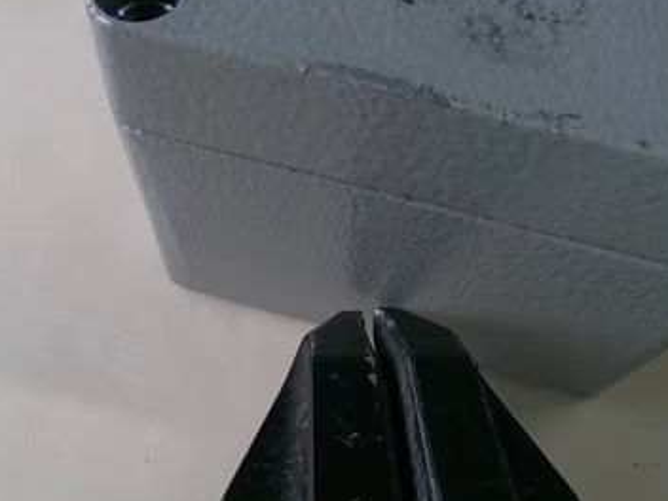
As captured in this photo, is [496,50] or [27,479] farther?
[27,479]

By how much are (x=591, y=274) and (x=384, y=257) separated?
0.022 m

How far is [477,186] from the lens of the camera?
2.85 inches

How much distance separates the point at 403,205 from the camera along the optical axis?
0.254ft

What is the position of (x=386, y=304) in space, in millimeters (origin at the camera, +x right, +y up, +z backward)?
(7, -7, -95)

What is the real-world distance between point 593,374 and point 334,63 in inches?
2.40

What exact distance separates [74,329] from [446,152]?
6.8 centimetres

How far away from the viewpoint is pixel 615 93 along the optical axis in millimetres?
67

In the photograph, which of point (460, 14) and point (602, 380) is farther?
point (602, 380)

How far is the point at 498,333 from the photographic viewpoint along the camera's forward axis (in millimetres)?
96

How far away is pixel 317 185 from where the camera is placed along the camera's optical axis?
7.8cm

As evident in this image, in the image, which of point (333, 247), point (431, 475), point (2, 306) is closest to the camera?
point (431, 475)

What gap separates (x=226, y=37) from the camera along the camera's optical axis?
0.066 m

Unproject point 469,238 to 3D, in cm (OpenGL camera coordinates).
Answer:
(1.4, 0.1, -7.9)

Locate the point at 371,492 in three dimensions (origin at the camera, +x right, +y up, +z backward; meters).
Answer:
(0.003, -0.020, -0.061)

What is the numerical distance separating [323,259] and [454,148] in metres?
0.027

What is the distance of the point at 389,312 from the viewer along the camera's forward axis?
0.094m

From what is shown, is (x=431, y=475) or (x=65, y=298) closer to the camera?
(x=431, y=475)

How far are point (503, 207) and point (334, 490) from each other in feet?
0.105

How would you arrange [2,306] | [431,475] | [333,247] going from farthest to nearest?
[2,306]
[333,247]
[431,475]

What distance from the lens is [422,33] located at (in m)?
0.068

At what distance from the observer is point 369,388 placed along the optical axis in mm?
76
